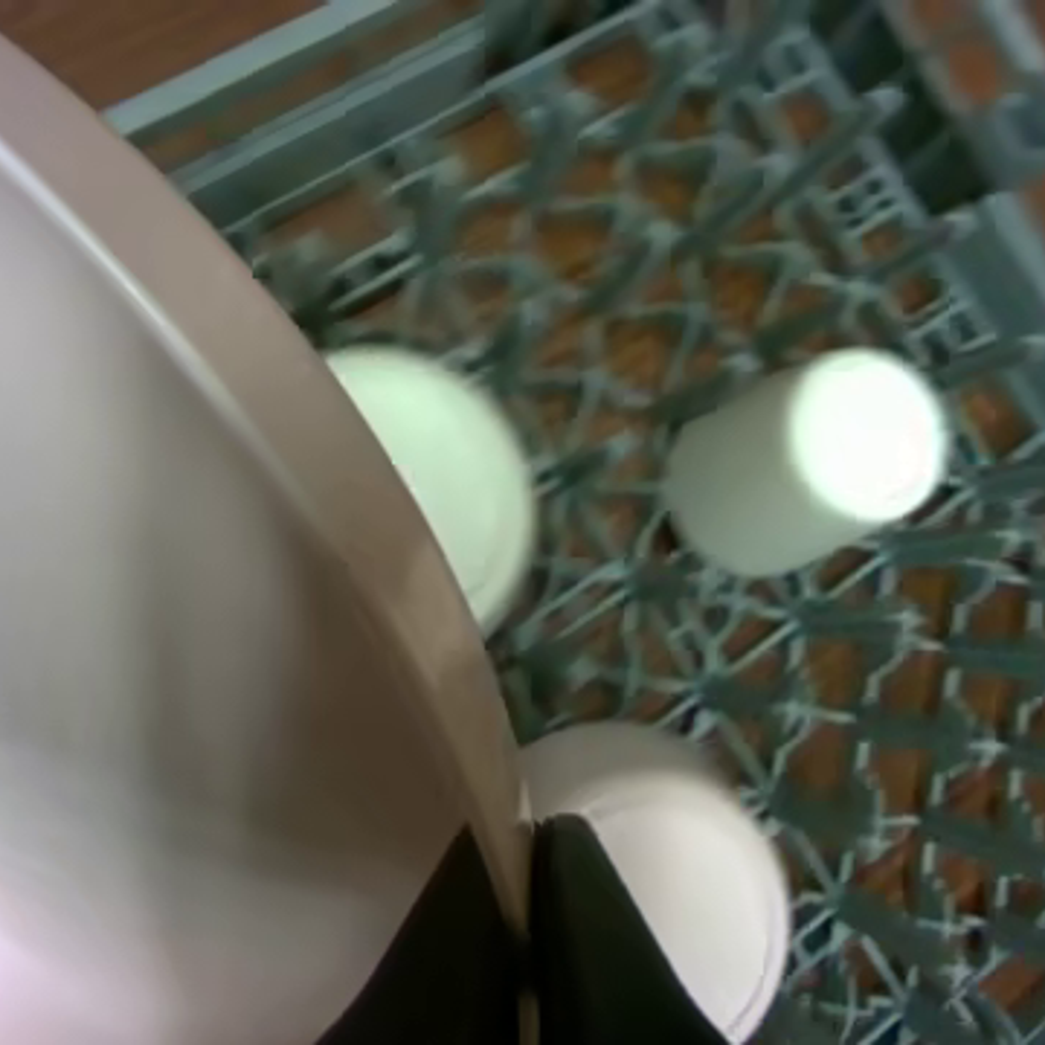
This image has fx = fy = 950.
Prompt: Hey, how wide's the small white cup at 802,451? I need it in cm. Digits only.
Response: 6.1

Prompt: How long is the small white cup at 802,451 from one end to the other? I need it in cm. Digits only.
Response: 10.4

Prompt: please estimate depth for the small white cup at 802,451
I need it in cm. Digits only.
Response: 29.4

